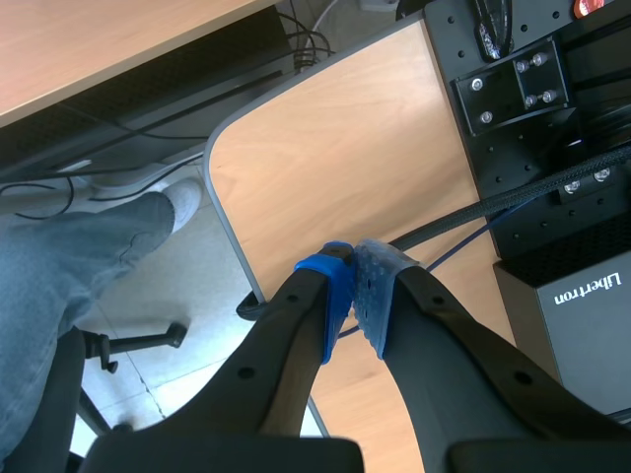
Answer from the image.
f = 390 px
- depth check: the point at <428, 304> vs the black box @ <582, 315>, which is farther
- The black box @ <582, 315> is further away.
- i need the depth for the point at <403, 111>
- It's 36.4 cm away.
- How far is the point at <67, 386> from me, looking through this camera?
- Estimated at 62.6 cm.
- Compare the depth of the point at <69, 384> and the point at <600, 123>; which is closer to the camera?
- The point at <600, 123>, by the look of it.
- how far away is the point at <130, 332> from the camera in this shot
- Estimated at 118.1 cm.
- 30 cm: is the point at <286, 106> farther than that from the camera?
- Yes.
